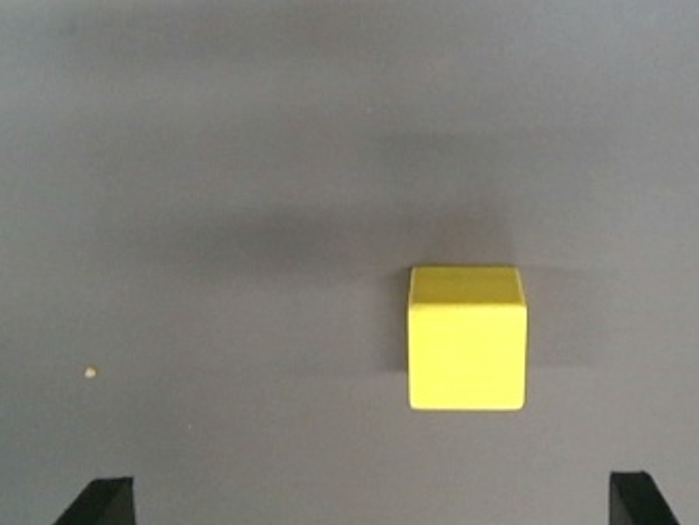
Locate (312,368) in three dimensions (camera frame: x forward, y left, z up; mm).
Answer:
(406, 17, -52)

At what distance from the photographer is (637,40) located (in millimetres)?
331

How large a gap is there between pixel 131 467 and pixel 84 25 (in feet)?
0.739

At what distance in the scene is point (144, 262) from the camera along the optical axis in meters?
0.396

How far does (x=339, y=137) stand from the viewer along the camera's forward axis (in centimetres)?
36.3

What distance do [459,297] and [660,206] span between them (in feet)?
0.342

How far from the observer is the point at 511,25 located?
33.6cm

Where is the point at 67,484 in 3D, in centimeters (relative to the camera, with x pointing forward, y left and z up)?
(44.6, 14.7, -11.5)

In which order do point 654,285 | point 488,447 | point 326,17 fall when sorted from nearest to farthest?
1. point 326,17
2. point 654,285
3. point 488,447

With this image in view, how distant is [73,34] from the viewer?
1.180 feet

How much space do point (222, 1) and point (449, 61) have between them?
10.2cm

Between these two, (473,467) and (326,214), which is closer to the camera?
(326,214)

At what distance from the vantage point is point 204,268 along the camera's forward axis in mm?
393

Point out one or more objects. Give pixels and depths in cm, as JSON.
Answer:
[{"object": "block", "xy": [467, 335], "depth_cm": 34.0}]

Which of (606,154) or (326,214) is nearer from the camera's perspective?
(606,154)

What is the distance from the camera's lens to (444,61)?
0.345 meters

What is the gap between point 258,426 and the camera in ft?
1.381

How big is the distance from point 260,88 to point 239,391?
0.153 metres
